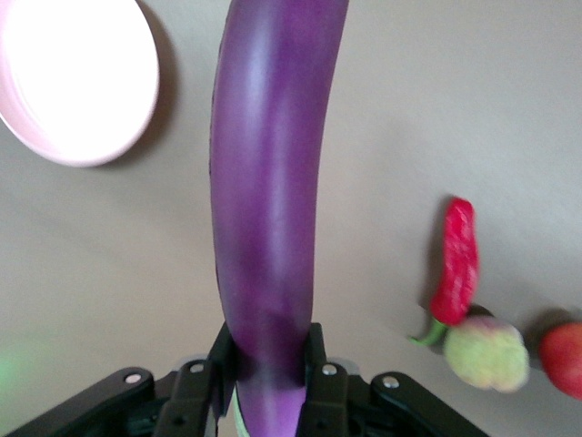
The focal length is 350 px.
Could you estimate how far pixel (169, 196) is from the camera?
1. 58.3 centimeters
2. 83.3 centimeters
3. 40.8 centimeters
3
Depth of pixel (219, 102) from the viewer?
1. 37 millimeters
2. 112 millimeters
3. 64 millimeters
2
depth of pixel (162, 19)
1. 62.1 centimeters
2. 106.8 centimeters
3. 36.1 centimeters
3
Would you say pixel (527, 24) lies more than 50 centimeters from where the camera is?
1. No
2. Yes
1
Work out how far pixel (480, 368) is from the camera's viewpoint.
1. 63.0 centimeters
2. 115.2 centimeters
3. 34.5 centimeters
3
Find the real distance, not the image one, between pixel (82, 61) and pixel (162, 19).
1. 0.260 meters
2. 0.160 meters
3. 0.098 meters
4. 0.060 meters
3
